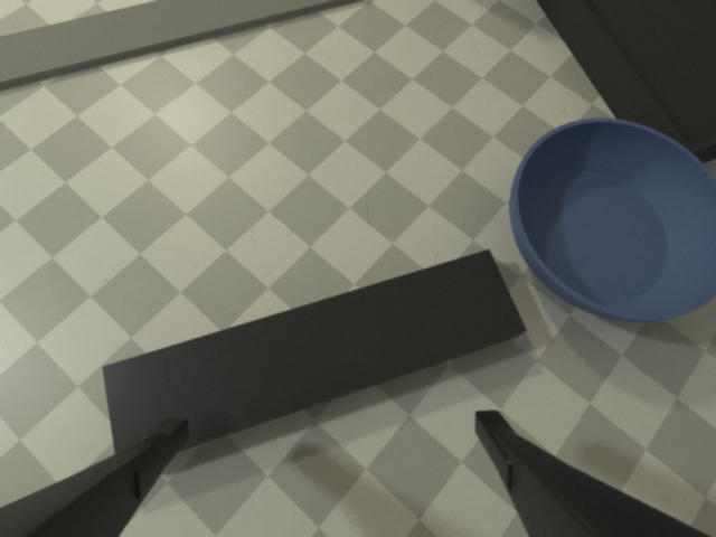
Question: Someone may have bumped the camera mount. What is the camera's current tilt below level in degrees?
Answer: 69 deg

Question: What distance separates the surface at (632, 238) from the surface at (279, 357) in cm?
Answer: 15 cm

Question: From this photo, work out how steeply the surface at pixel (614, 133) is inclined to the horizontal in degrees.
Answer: 77 deg

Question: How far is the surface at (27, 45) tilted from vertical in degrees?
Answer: 90 deg

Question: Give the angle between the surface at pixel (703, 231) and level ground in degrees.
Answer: 63 deg

